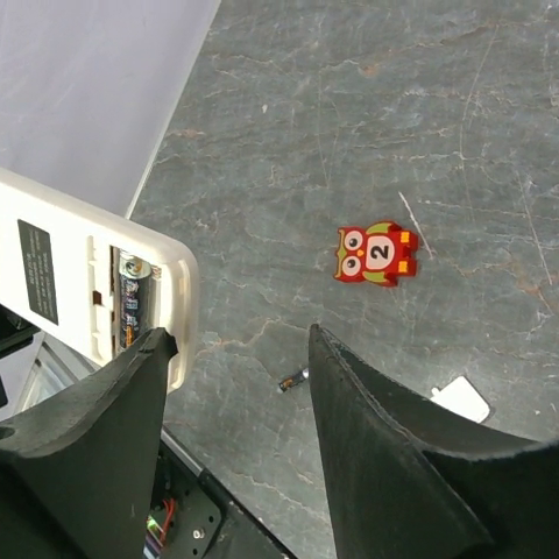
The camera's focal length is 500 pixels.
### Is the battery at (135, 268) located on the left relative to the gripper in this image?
Yes.

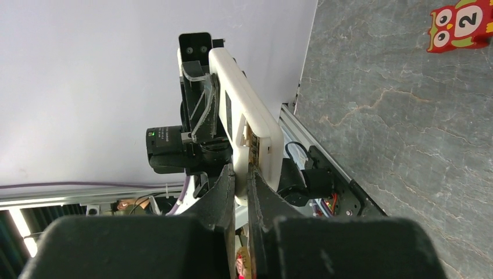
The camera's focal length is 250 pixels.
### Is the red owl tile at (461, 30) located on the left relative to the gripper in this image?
No.

